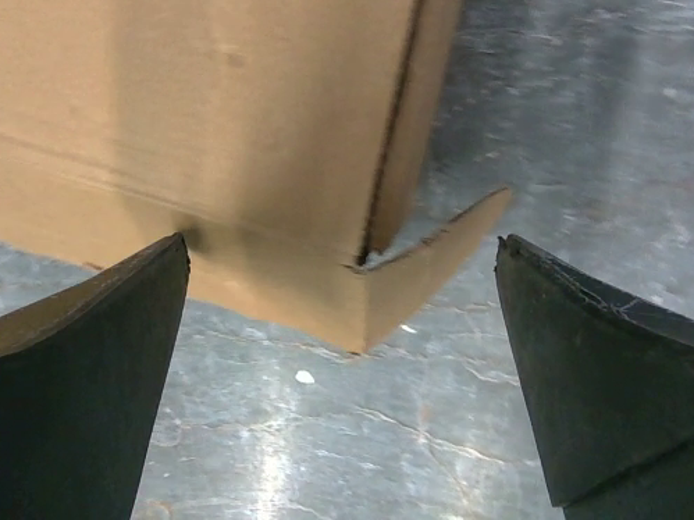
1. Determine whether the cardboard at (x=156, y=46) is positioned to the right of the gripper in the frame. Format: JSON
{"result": false}
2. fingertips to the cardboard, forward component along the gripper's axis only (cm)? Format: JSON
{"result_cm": 3.2}
